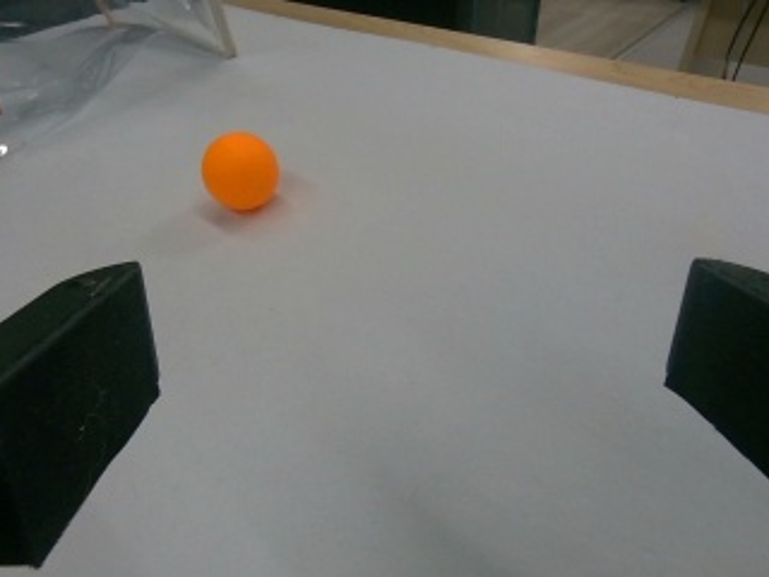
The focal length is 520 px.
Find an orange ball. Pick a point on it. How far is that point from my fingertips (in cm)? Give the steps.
Where the fingertips would meet: at (415, 318), depth ≈ 11.2 cm
Orange ball: at (239, 162), depth ≈ 26.2 cm
Forward = object depth - fingertip depth = 26.2 - 11.2 = 15.0 cm
Right of the fingertips ≈ -7.7 cm
Down from the fingertips ≈ -7.0 cm
Total distance = √(forward² + right² + down²) = √(15.0² + (-7.7)² + (-7.0)²) = 18.3 cm
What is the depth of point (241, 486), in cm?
16.9
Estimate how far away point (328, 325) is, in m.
0.219
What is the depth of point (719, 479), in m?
0.159
